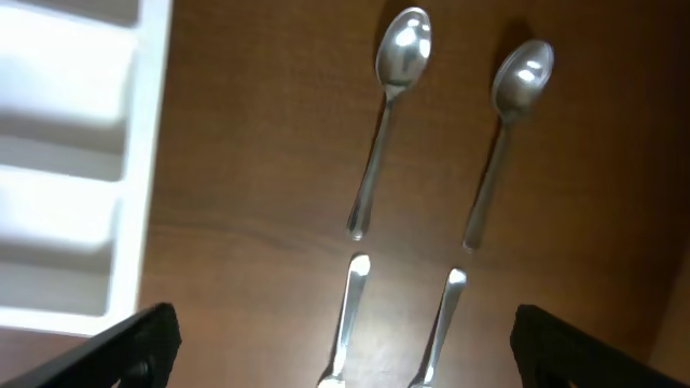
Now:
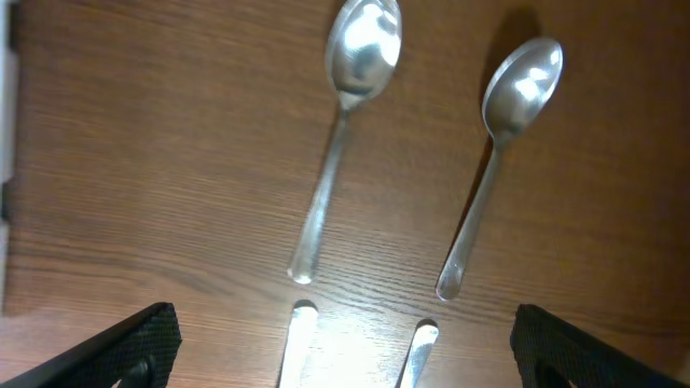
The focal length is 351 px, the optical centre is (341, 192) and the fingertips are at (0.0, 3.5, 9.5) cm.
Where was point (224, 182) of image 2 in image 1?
[300, 158]
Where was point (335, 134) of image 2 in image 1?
[382, 118]
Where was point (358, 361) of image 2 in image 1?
[402, 303]
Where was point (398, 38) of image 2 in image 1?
[429, 43]
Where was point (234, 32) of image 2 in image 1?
[306, 46]
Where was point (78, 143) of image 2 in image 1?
[194, 132]
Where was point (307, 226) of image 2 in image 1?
[362, 193]
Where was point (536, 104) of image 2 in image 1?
[534, 89]
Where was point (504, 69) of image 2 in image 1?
[508, 64]
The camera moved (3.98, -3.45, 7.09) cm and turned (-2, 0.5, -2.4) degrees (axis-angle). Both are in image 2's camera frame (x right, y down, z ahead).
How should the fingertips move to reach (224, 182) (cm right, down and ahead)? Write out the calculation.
Same point in image 1: (300, 158)
Lens distortion: small
Corrected for the turn = (300, 158) rotated by (2, -0.5, 2.4) degrees = (298, 144)
Shift in x = 298 - 224 = 74 px
Pixels from centre = 298 - 341 = -43 px
Depth = (focal length · move right - pixels from centre · move ahead) / shift = (351 · 3.98 - (-43) · 7.09) / 74 = (1396.98 - (-304.87)) / 74 = 1701.85 / 74 = 23.0 cm
Right of the camera = (x - centre x) · depth / focal length = (224 - 341) · 23.0 / 351 = -7.7 cm
Down from the camera = (y - centre y) · depth / focal length = (182 - 192) · 23.0 / 351 = -0.7 cm
From the fingertips = (right, down, depth) - fingertips = (-7.7, -0.7, 23.0) - (0.0, 3.5, 9.5) = (-7.7, -4.2, 13.5) cm
Is that point where the fingertips would close? no
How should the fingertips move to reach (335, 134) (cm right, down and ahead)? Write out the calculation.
Same point in image 1: (382, 118)
Lens distortion: small
Corrected for the turn = (382, 118) rotated by (2, -0.5, 2.4) degrees = (383, 107)
Shift in x = 383 - 335 = 48 px
Pixels from centre = 383 - 341 = 42 px
Depth = (focal length · move right - pixels from centre · move ahead) / shift = (351 · 3.98 - 42 · 7.09) / 48 = (1396.98 - 297.78) / 48 = 1099.2 / 48 = 22.9 cm
Right of the camera = (x - centre x) · depth / focal length = (335 - 341) · 22.9 / 351 = -0.4 cm
Down from the camera = (y - centre y) · depth / focal length = (134 - 192) · 22.9 / 351 = -3.8 cm
From the fingertips = (right, down, depth) - fingertips = (-0.4, -3.8, 22.9) - (0.0, 3.5, 9.5) = (-0.4, -7.3, 13.4) cm
Is that point where the fingertips would close? no
